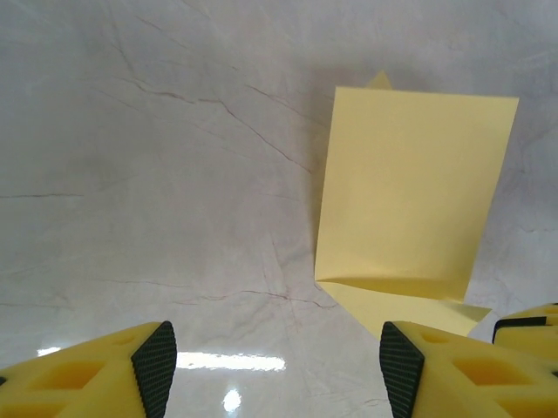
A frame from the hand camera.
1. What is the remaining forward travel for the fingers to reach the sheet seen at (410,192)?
9.7 centimetres
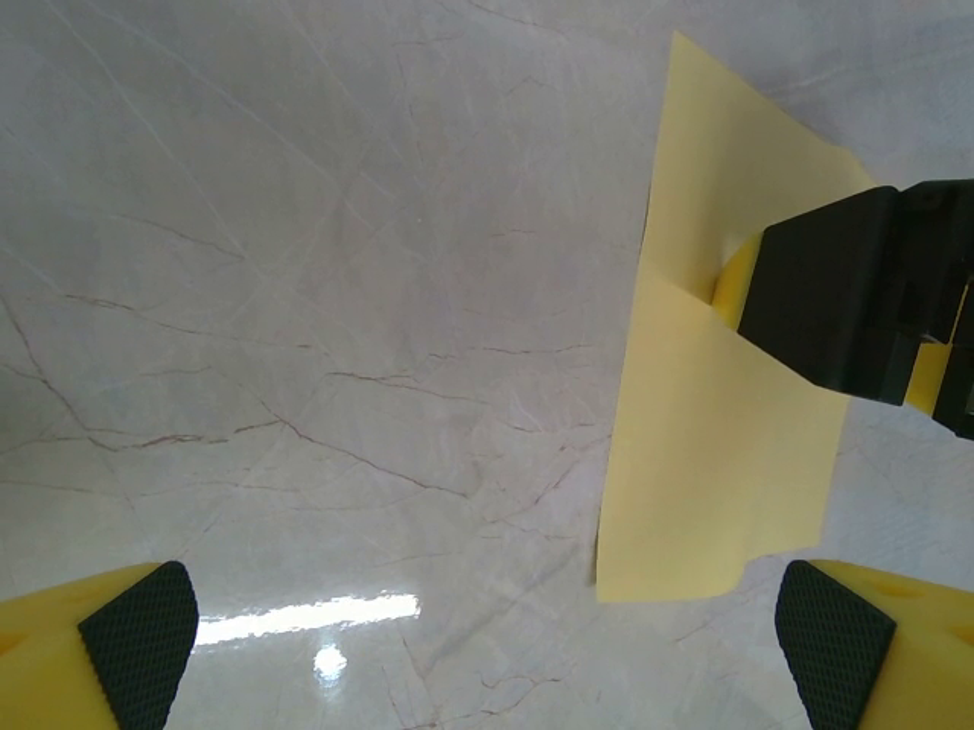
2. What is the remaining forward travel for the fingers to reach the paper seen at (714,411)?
14.2 centimetres
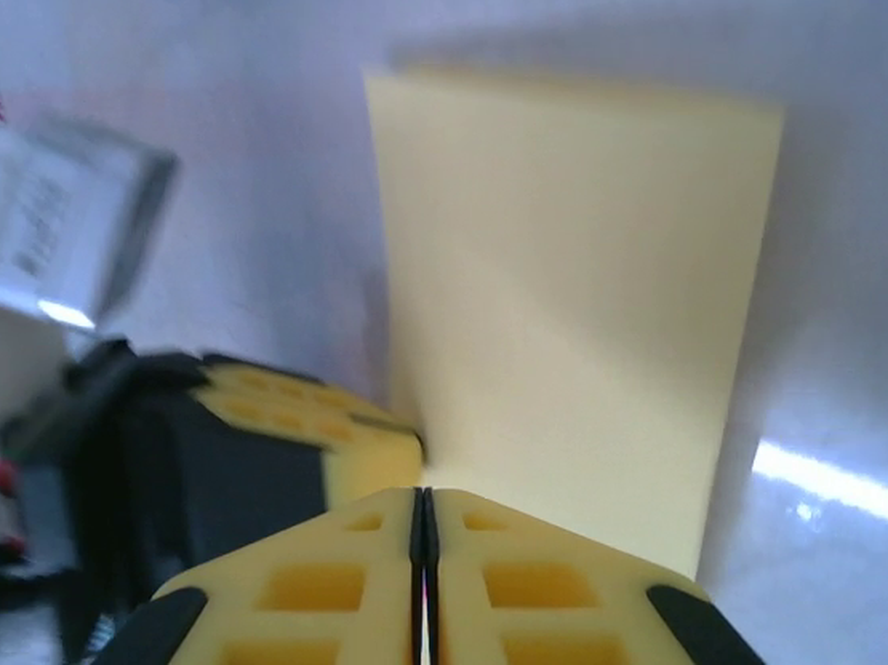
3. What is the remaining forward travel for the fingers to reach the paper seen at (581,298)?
4.8 centimetres
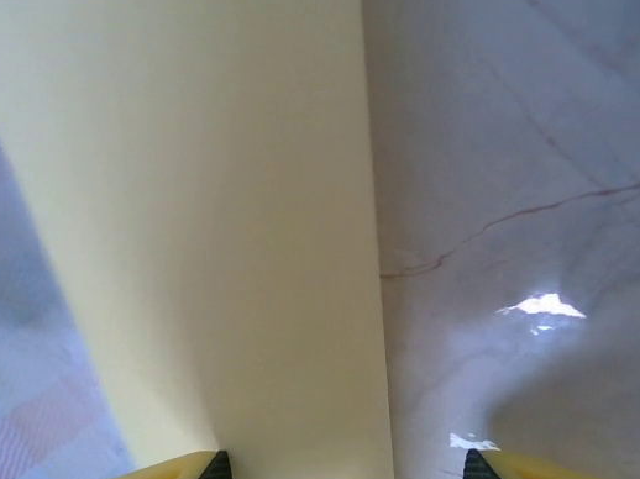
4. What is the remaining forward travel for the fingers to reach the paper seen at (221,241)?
2.8 centimetres
